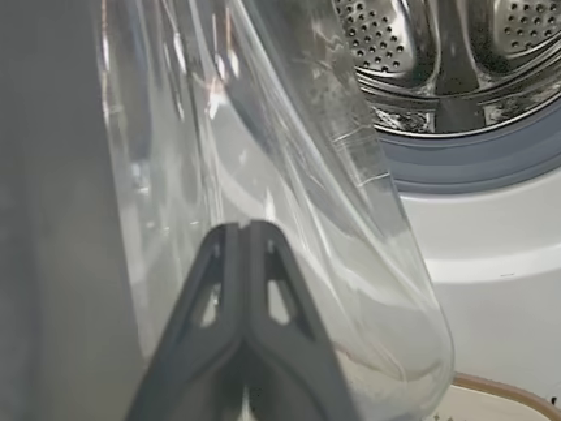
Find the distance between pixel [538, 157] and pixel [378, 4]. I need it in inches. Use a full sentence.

The Euclidean distance from pixel [538, 157] to pixel [378, 4] measures 6.4 inches.

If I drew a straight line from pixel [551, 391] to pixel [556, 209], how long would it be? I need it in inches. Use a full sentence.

As the crow flies, pixel [551, 391] to pixel [556, 209] is 7.5 inches.

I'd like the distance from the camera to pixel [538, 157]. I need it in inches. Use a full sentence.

The distance between the lens and pixel [538, 157] is 18.9 inches.

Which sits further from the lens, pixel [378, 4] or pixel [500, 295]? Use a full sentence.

Between pixel [500, 295] and pixel [378, 4], the object deeper in the scene is pixel [500, 295].

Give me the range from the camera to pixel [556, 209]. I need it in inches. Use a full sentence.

The range from the camera to pixel [556, 209] is 19.8 inches.

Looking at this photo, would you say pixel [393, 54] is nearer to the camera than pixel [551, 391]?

yes

